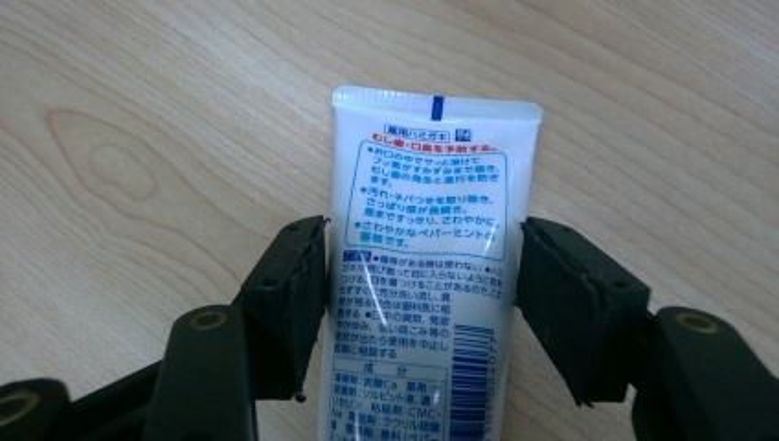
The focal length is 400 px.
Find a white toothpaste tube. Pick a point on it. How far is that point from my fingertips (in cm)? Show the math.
Where the fingertips would meet: pixel (420, 243), depth ≈ 11.2 cm
White toothpaste tube: pixel (425, 184), depth ≈ 9.1 cm
Forward = object depth - fingertip depth = 9.1 - 11.2 = -2.1 cm
Right of the fingertips ≈ -0.1 cm
Down from the fingertips ≈ -1.5 cm
Distance = sqrt(forward^2 + right^2 + down^2) = sqrt((-2.1)^2 + (-0.1)^2 + (-1.5)^2) = 2.6 cm
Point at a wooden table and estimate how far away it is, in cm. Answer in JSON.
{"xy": [136, 111], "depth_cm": 12.8}
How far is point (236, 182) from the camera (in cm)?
12.4
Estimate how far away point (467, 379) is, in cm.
9.0
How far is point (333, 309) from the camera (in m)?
0.083
